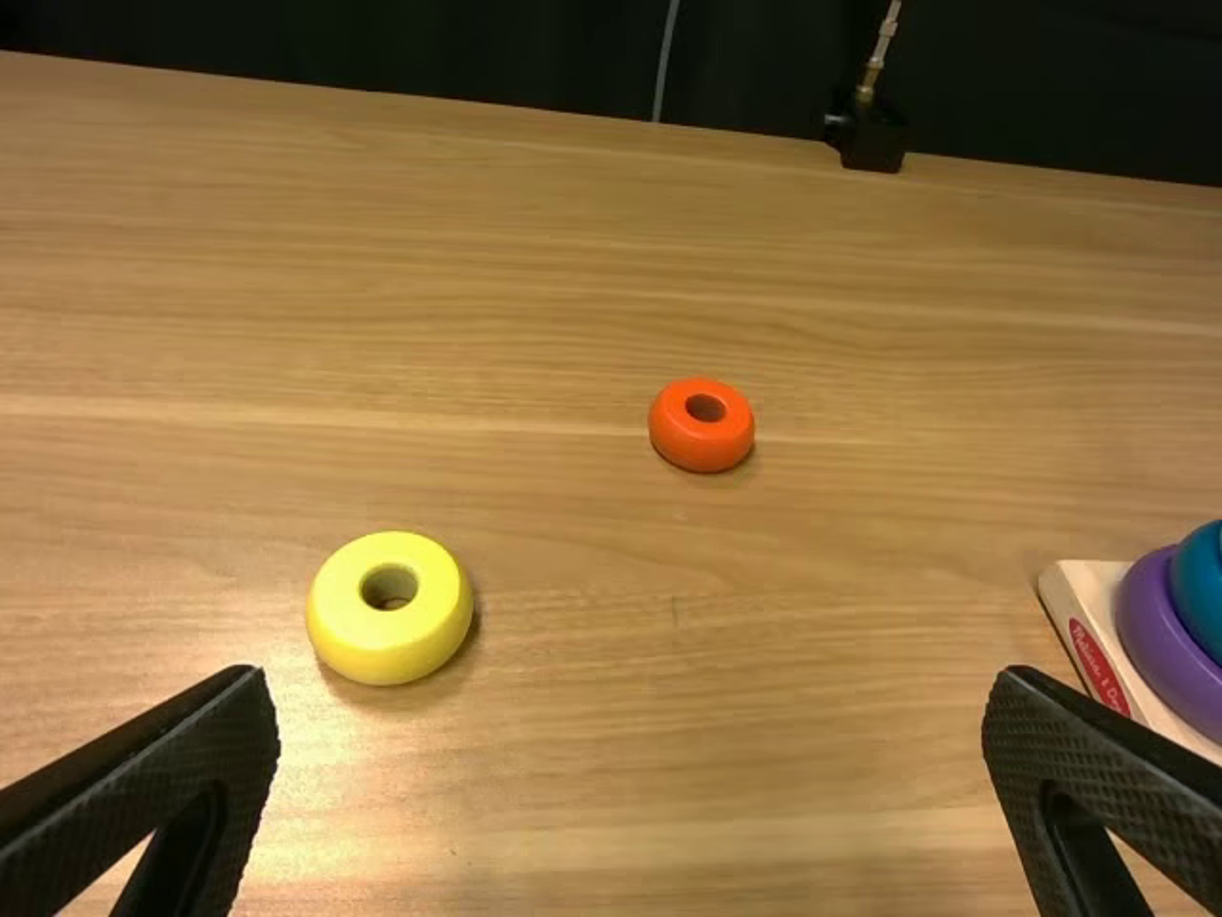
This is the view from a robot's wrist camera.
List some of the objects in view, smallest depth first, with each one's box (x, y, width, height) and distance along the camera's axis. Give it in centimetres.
1. yellow ring: [307, 531, 167, 155], 20.8 cm
2. purple ring: [1115, 546, 107, 195], 23.2 cm
3. wooden stacking toy base: [1037, 560, 185, 204], 25.8 cm
4. orange ring: [649, 378, 105, 94], 29.4 cm

